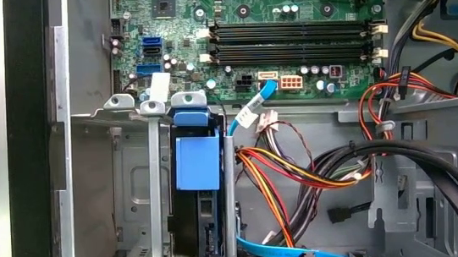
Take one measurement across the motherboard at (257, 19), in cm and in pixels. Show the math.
Actual span ~ 24.3 cm
Edge pixels: (111, 19), (381, 19)
Span in pixels = 381 - 111 = 270 px
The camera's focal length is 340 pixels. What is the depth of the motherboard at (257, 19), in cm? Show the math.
Depth = focal length * actual span / span in pixels = 340 * 24.3 / 270 = 30.6 cm
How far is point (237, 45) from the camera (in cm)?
30.2
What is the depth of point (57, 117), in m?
0.157
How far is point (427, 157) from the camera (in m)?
0.221
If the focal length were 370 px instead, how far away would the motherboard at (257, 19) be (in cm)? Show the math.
Depth = focal length * actual span / span in pixels = 370 * 24.3 / 270 = 33.3 cm
